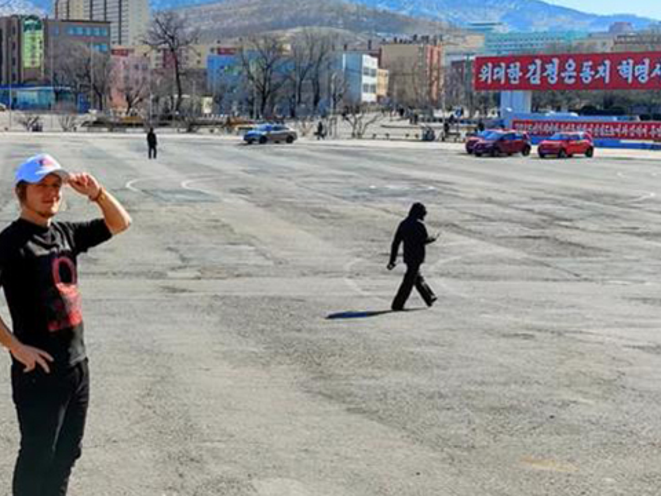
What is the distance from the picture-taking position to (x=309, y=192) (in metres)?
32.9

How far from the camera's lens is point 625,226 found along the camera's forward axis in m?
25.0

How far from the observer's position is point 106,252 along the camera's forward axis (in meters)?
19.0

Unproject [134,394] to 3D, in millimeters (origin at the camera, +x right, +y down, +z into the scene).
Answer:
(-1635, 1222, 8900)

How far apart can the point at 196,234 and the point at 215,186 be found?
481 inches

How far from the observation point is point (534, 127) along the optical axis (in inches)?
3101

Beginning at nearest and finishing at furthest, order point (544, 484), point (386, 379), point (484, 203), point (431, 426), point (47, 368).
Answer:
point (47, 368), point (544, 484), point (431, 426), point (386, 379), point (484, 203)

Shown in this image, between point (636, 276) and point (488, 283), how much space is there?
9.00ft

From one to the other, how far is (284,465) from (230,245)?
44.0 feet

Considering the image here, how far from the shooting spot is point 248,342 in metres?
11.4

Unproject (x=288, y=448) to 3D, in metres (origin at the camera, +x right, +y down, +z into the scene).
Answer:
(-0.29, 1.40, 7.47)

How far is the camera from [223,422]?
26.6ft

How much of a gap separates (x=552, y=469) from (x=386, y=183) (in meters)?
29.9

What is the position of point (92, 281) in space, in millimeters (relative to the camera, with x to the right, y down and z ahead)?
(-3534, 502, 15879)

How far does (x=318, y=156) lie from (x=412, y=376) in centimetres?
4663

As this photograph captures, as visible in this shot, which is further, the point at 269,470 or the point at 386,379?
the point at 386,379

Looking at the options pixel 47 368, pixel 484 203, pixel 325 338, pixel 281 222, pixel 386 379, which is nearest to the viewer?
pixel 47 368

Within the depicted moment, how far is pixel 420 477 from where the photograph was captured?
6.93 metres

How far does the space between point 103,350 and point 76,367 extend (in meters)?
5.75

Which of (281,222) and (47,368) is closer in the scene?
(47,368)

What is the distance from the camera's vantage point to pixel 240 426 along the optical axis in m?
8.01

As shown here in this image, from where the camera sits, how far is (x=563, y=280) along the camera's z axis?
1684 cm

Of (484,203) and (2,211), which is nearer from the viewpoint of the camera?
(2,211)
